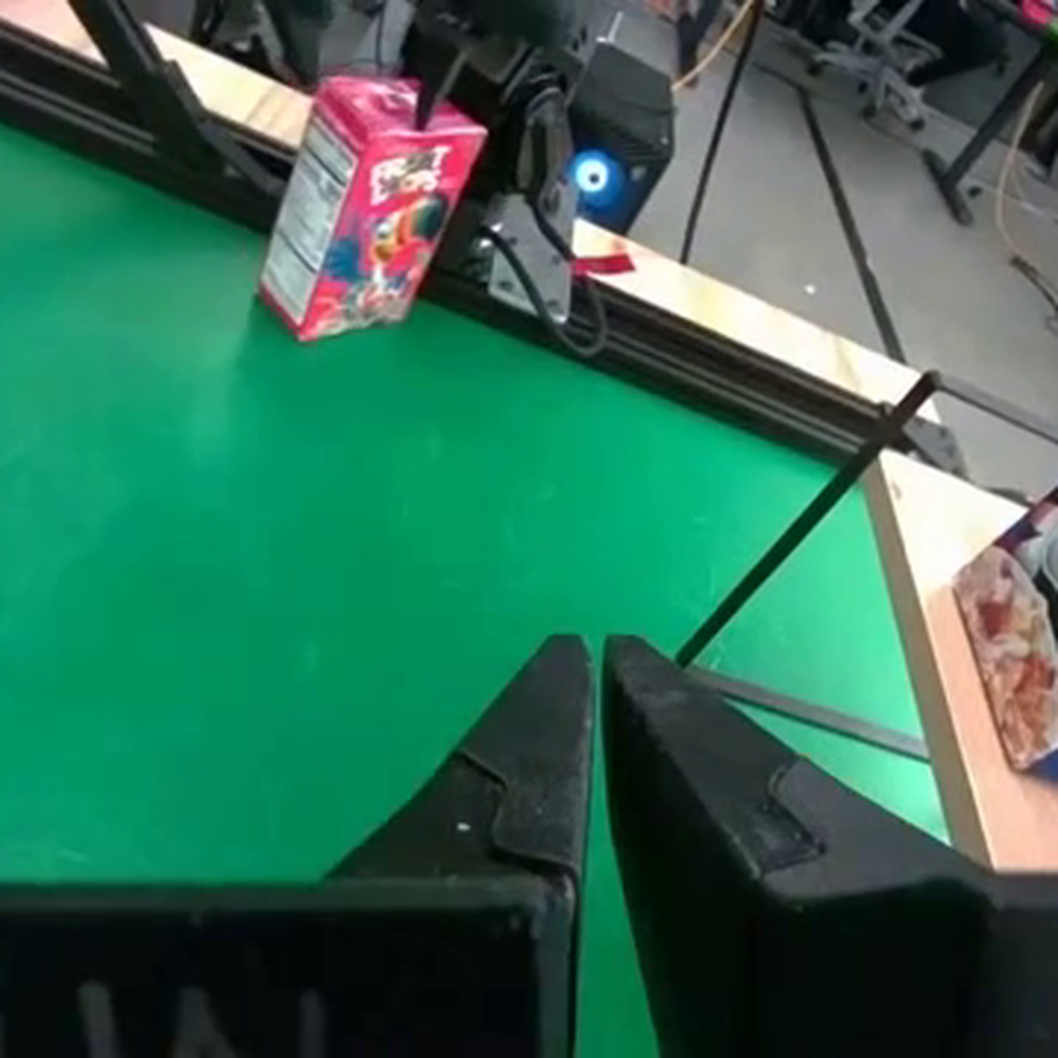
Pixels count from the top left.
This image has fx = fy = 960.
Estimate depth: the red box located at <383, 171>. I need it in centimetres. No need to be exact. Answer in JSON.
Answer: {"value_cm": 43}
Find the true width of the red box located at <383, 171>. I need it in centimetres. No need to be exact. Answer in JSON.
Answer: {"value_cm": 8}
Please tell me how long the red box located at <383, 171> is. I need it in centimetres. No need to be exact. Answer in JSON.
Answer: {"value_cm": 13}
